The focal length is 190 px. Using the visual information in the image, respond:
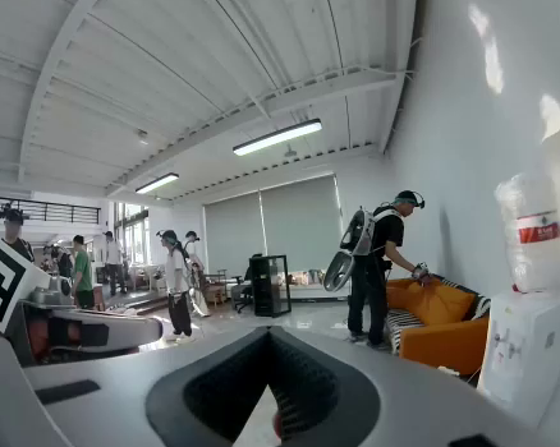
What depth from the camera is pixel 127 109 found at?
1.669m

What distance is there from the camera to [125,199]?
3.714m

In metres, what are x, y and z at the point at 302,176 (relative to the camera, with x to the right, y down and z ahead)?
(0.473, -0.990, 4.013)

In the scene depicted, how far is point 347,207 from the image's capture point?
364.6cm

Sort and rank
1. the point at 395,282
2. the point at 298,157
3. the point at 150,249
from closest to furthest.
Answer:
the point at 395,282 < the point at 298,157 < the point at 150,249

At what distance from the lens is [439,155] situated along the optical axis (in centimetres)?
147.6

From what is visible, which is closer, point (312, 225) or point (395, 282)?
point (395, 282)

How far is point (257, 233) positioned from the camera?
4.318 m

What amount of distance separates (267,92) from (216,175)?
249.9 cm

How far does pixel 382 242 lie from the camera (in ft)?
5.480

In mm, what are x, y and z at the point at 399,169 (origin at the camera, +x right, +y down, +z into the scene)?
(1923, -891, 2789)

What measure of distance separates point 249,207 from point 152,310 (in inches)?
126.60

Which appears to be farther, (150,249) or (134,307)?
(150,249)

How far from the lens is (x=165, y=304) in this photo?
12.808ft

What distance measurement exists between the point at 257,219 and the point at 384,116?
3.144 m

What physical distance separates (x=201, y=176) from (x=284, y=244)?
92.41 inches

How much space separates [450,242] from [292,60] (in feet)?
7.517

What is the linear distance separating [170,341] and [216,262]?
2.579 m

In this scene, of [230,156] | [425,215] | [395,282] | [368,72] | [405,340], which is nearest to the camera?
[405,340]

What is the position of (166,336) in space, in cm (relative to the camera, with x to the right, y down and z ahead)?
(-164.3, 163.0, 227.7)

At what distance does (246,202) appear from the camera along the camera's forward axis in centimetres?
449.8

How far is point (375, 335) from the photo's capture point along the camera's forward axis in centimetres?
168.7

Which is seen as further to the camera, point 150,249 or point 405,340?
point 150,249
